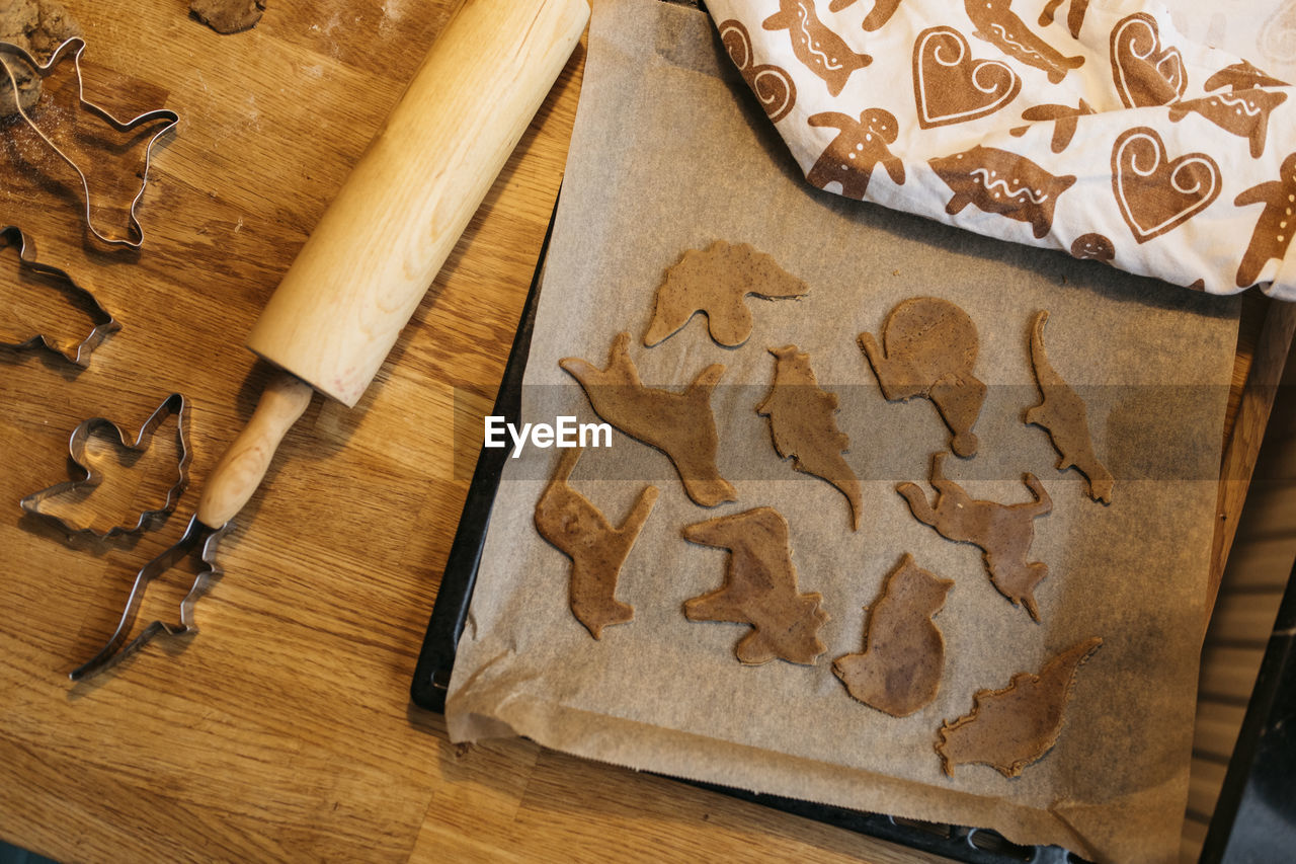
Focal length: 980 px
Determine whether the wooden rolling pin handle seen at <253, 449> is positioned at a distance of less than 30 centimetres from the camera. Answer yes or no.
no
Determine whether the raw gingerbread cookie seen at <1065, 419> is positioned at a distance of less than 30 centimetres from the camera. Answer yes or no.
no
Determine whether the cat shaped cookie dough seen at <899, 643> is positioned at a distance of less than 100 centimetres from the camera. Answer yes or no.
yes
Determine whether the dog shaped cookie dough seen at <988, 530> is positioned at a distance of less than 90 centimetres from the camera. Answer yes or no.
yes
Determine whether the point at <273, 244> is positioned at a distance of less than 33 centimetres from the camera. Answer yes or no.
no
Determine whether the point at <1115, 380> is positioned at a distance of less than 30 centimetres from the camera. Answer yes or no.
no
